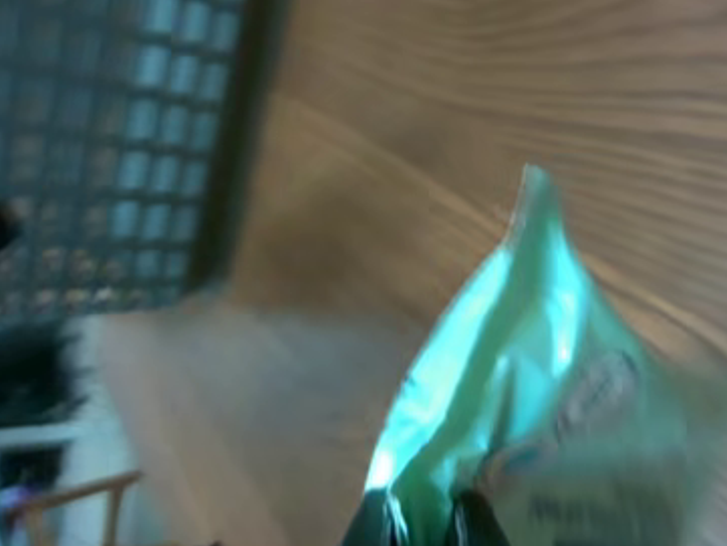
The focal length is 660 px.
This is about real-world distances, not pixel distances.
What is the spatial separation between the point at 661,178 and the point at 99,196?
0.37m

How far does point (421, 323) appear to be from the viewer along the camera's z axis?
1.210 ft

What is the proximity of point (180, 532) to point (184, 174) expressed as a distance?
1.134 ft

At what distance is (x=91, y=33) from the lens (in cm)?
42.3

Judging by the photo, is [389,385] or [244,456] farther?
[244,456]

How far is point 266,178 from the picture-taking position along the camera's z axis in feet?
1.72

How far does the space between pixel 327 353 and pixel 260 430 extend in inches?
4.40

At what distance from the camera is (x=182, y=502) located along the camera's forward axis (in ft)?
2.05

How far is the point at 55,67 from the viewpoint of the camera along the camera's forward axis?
42.1 centimetres

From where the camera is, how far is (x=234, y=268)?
0.56 meters

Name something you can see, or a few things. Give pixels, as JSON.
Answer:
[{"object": "packet", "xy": [550, 401]}]

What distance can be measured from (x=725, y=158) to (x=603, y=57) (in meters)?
0.08

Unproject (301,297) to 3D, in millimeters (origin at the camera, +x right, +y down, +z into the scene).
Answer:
(-43, 18, 477)

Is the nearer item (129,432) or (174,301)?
(174,301)

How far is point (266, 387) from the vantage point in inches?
20.02

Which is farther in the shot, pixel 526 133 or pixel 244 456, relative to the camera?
pixel 244 456

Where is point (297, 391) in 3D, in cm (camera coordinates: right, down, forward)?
(-4.6, 8.5, 47.3)

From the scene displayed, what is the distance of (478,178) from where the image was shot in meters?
0.34
